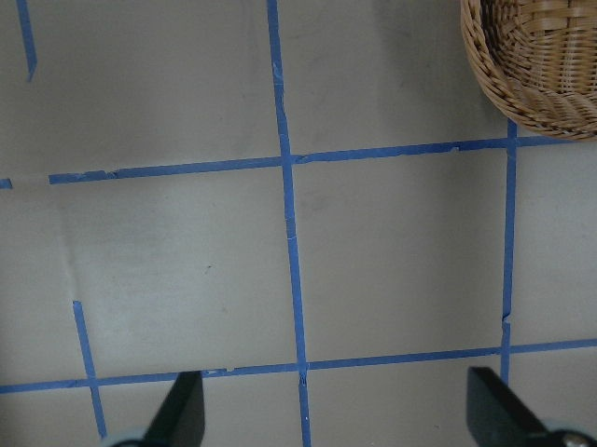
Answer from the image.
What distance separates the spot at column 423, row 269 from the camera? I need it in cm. It's about 48.0 cm away.
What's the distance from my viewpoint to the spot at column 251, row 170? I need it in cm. Roughly 45.4 cm from the viewpoint.
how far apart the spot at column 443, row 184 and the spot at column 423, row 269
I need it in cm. Straight line: 9.6 cm.
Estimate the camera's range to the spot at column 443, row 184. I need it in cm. 46.0 cm or so.
